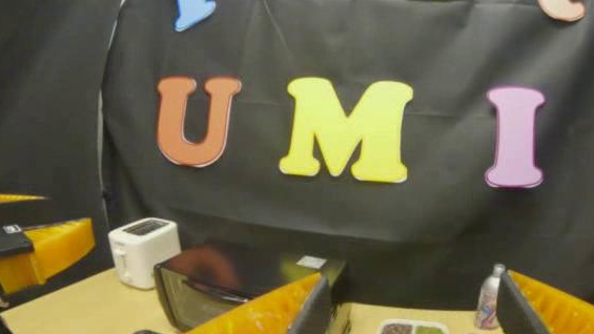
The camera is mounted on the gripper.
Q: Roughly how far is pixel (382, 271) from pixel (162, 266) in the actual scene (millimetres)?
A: Roughly 607 mm.
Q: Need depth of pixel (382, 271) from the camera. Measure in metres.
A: Roughly 0.919 m.
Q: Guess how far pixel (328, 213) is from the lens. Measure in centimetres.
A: Roughly 96.6 cm.
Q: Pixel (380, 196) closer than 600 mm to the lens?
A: No.
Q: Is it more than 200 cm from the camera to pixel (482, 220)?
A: No.
